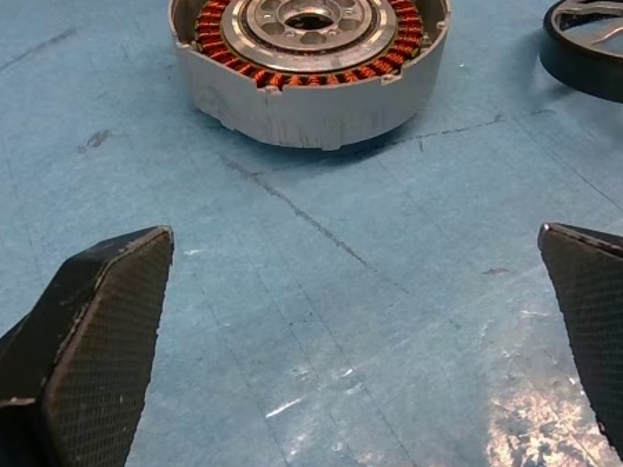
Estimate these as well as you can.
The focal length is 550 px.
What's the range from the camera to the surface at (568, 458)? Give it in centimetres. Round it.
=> The distance between the lens and the surface at (568, 458) is 13 centimetres.
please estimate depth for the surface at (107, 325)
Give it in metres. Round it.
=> From the viewpoint of this photo, the surface at (107, 325) is 0.07 metres away.
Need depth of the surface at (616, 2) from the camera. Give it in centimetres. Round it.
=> In this image, the depth of the surface at (616, 2) is roughly 21 centimetres.
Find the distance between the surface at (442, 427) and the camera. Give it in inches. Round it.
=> From the lens, the surface at (442, 427) is about 5 inches away.
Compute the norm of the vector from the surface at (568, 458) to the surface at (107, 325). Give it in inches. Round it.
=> The distance separating the surface at (568, 458) and the surface at (107, 325) is roughly 4 inches.
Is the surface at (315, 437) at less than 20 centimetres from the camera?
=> yes
